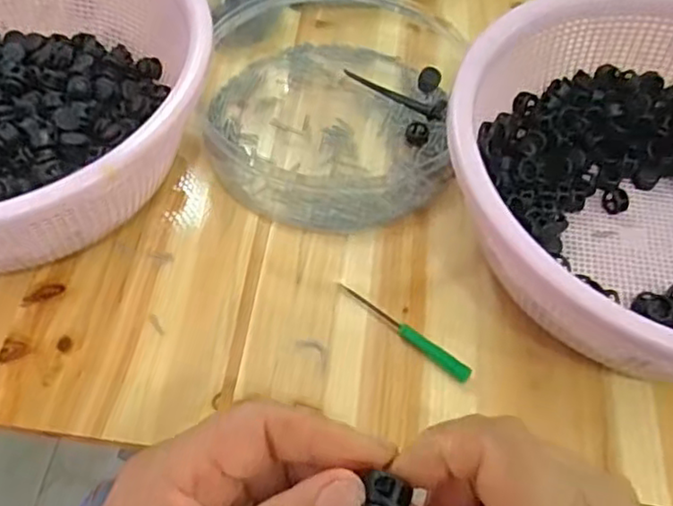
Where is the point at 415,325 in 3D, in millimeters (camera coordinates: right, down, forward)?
(49, 45, 417)

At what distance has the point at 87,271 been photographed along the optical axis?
42.8cm

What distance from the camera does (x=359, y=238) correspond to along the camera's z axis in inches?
17.81

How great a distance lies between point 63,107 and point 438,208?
260 millimetres

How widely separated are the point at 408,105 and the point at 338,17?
0.124 meters

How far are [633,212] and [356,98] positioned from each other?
0.220m

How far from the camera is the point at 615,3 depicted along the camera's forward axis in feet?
1.417

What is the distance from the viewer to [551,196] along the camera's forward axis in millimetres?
455

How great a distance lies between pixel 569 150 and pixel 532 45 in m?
0.077

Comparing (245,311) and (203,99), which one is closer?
(245,311)

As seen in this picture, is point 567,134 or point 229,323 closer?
point 229,323

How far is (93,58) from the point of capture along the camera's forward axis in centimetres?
49.2

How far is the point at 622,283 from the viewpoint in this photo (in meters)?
0.436

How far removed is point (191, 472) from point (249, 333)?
0.201 meters

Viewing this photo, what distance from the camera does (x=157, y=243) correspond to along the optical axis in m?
0.444

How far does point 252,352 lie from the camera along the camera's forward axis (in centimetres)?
40.2

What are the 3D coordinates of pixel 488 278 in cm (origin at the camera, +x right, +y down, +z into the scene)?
(9.9, 1.7, 43.6)

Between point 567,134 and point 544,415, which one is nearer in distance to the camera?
point 544,415

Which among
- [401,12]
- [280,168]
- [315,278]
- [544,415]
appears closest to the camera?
[544,415]

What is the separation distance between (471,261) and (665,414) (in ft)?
0.479

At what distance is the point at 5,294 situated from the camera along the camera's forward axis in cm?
41.8

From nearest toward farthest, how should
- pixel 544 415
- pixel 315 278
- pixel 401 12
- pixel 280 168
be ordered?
pixel 544 415, pixel 315 278, pixel 280 168, pixel 401 12

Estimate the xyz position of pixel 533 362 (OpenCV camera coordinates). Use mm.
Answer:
(119, 66, 404)
